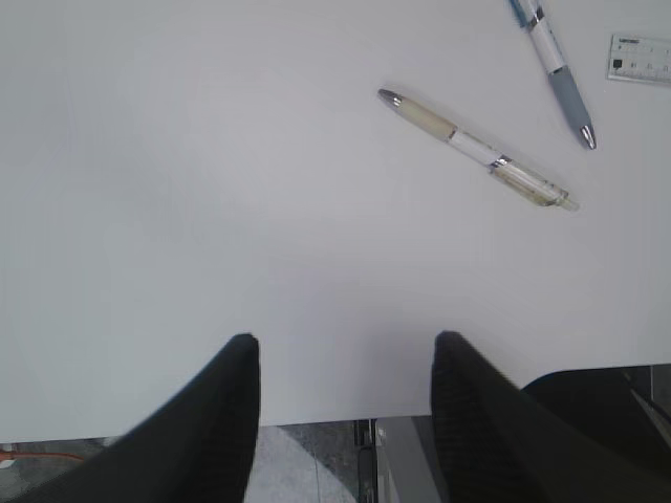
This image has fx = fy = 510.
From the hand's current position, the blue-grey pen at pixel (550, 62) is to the right.
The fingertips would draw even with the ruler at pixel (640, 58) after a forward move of ten inches.
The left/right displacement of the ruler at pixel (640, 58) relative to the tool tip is eight inches right.
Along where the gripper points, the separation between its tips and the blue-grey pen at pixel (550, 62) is ten inches.
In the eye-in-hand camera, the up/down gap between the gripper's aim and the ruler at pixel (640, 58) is two inches up.
